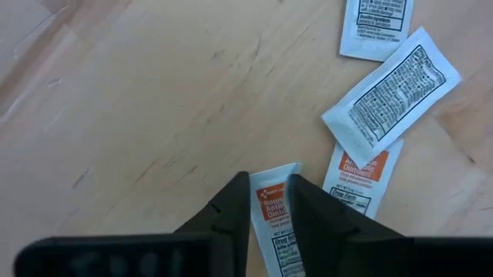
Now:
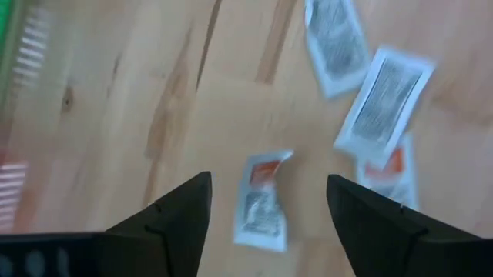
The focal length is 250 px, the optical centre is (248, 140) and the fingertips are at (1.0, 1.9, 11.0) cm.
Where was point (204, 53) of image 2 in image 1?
out of view
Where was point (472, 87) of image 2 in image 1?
out of view
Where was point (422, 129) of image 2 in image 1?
[416, 140]
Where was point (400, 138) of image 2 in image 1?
[393, 142]
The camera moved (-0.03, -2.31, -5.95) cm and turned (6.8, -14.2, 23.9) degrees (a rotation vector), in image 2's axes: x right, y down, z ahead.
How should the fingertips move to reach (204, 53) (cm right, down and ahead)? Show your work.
In image 1: out of view, so can't triangulate
Depth ≈ 15.2 cm
Right of the camera = (x - centre x) · depth / focal length = (204 - 248) · 15.2 / 250 = -2.7 cm
Down from the camera = (y - centre y) · depth / focal length = (53 - 140) · 15.2 / 250 = -5.3 cm
Offset = (right, down, depth) - fingertips = (-2.7, -5.3, 15.2) - (1.0, 1.9, 11.0) = (-3.7, -7.2, 4.2) cm
Would the fingertips close on that exact spot? no
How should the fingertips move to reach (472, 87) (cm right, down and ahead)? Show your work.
In image 1: out of view, so can't triangulate
Depth ≈ 13.6 cm
Right of the camera ≈ 12.3 cm
Down from the camera ≈ -3.0 cm
Offset = (right, down, depth) - fingertips = (12.3, -3.0, 13.6) - (1.0, 1.9, 11.0) = (11.3, -4.9, 2.6) cm
Would the fingertips close on that exact spot? no
